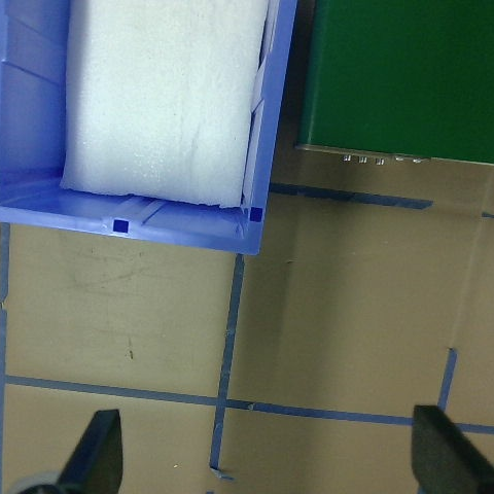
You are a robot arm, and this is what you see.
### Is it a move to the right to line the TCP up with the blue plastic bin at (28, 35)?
No.

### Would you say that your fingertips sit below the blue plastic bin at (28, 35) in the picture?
Yes.

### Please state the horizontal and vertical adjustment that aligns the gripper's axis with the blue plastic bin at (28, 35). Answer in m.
Move the gripper 0.16 meters to the left and 0.19 meters up.

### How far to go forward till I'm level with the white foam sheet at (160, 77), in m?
Approximately 0.28 meters.

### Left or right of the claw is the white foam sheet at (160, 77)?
The white foam sheet at (160, 77)? left.

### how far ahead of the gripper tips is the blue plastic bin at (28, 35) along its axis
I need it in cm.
Around 21 centimeters to go.

